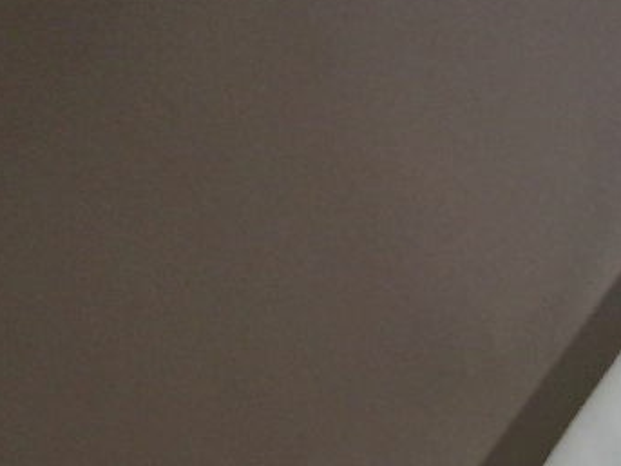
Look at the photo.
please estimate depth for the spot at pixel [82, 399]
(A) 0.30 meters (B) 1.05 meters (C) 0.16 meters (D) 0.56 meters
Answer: C
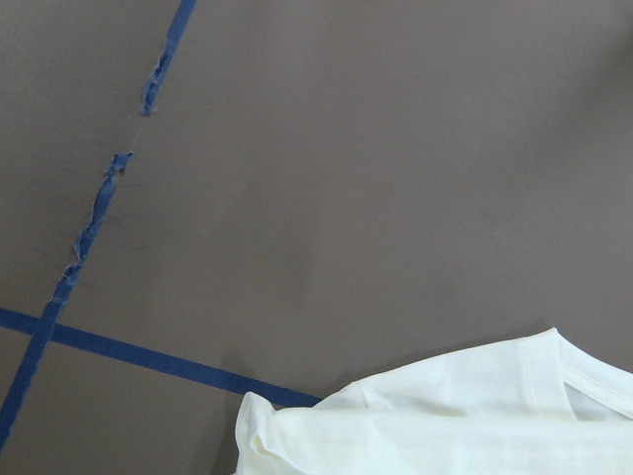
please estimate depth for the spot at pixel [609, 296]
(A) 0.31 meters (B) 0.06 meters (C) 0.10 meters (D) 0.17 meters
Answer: A
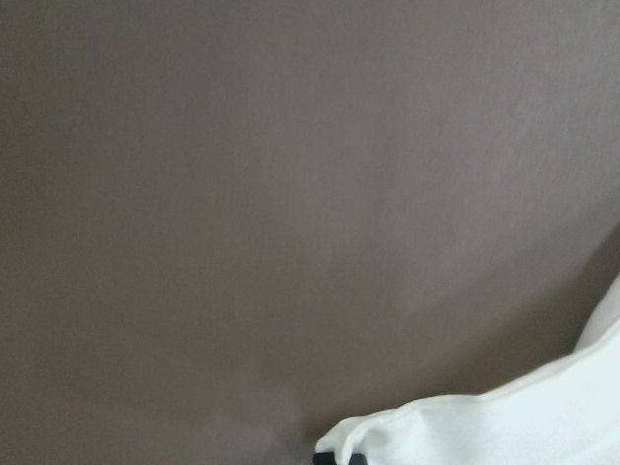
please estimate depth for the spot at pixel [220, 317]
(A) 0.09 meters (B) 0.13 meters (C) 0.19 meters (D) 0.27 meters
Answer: C
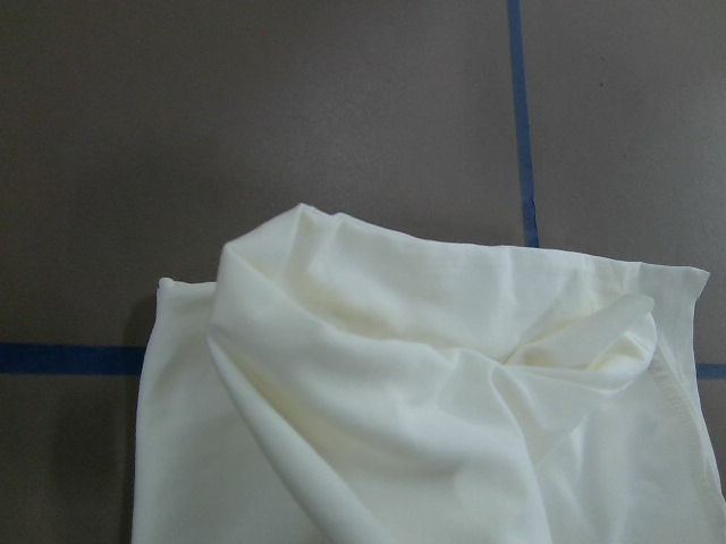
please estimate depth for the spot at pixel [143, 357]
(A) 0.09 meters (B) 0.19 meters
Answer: B
